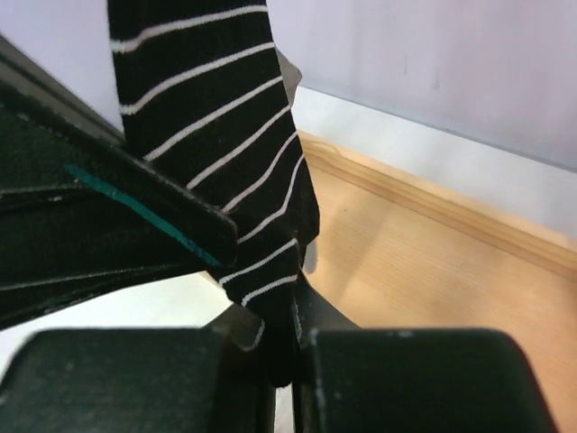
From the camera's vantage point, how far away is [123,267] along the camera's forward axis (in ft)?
0.260

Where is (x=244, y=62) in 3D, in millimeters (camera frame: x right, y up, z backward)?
(-11, 42, -95)

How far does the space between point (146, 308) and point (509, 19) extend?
550 mm

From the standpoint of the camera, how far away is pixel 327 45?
0.574 meters

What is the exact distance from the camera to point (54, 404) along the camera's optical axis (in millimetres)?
30

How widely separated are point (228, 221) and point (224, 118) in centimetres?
2.7

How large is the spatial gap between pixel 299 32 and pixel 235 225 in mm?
586

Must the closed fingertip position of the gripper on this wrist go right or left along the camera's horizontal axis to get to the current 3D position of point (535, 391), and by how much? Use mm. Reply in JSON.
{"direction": "right", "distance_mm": 24}

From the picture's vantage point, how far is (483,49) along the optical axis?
44.2cm

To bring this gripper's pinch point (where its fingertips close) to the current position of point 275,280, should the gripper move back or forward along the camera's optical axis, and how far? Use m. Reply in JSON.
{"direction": "back", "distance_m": 0.037}

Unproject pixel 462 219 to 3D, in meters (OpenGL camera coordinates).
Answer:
(0.206, -0.003, -0.412)

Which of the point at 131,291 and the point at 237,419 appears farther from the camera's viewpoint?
the point at 131,291

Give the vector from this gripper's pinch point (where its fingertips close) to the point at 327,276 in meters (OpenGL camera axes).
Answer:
(0.050, -0.049, -0.268)

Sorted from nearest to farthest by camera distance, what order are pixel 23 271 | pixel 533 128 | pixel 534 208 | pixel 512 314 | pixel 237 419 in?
pixel 237 419, pixel 23 271, pixel 512 314, pixel 534 208, pixel 533 128

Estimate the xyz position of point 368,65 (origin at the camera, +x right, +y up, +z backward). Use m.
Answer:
(0.129, 0.241, -0.556)

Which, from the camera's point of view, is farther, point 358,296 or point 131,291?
point 131,291

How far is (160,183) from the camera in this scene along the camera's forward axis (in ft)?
0.246

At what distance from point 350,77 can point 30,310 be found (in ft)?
1.971

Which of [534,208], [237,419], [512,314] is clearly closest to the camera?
[237,419]

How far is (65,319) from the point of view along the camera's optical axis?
435 millimetres

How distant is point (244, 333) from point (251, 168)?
4.7 centimetres

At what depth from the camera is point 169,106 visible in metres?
0.079

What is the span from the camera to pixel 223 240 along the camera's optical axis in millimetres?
87

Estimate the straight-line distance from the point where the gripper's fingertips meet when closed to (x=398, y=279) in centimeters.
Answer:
29.0

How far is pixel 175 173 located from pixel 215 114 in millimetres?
19

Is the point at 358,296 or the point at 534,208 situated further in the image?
the point at 534,208

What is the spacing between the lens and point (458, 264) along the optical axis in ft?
1.327
